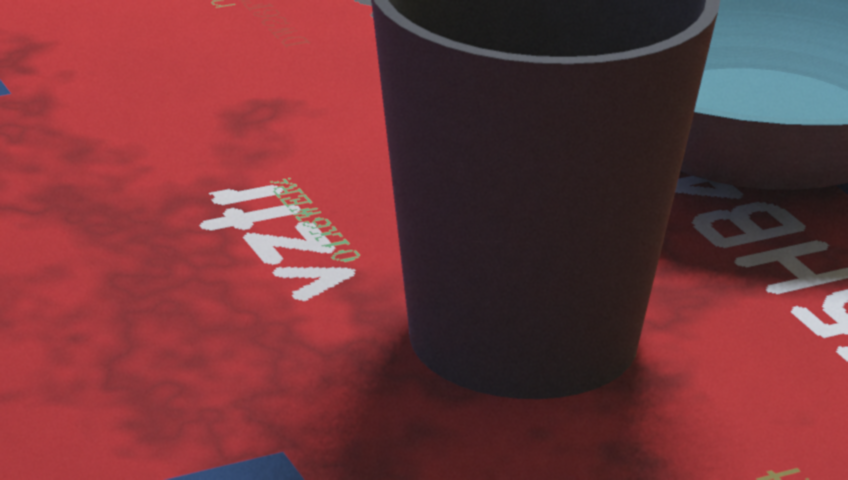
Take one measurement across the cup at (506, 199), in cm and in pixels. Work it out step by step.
Physical size: about 6.2 cm
Edge pixels: (394, 199), (672, 199)
Size in pixels = 672 - 394 = 278 px
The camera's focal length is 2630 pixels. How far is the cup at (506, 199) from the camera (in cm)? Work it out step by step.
Distance from the camera = focal length * physical size / size in pixels = 2630 * 6.2 / 278 = 58.7 cm
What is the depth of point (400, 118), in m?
0.57
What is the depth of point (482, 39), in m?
0.61
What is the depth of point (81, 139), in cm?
69.7
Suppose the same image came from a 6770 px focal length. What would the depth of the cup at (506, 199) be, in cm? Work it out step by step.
Distance from the camera = focal length * physical size / size in pixels = 6770 * 6.2 / 278 = 151.0 cm
